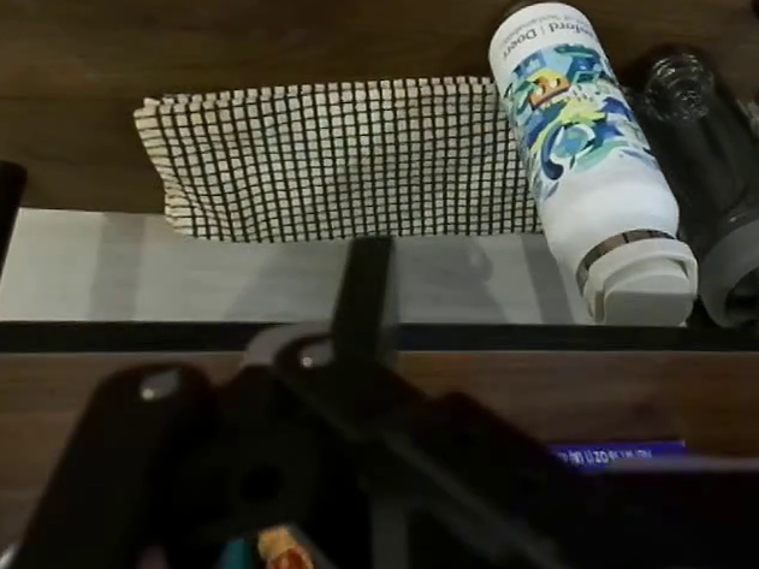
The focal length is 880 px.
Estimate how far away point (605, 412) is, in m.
0.341
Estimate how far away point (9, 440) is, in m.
0.286
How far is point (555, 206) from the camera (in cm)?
48.7
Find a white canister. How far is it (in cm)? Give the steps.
Pixel: (600, 191)
Edge pixels: (534, 196), (646, 143)
Size in the image = √((646 − 534)² + (196 − 143)²) = 124 px
Physical size ≈ 7.0 cm
Distance = focal length × physical size / size in the image = 880 × 7.0 / 124 = 49.7 cm
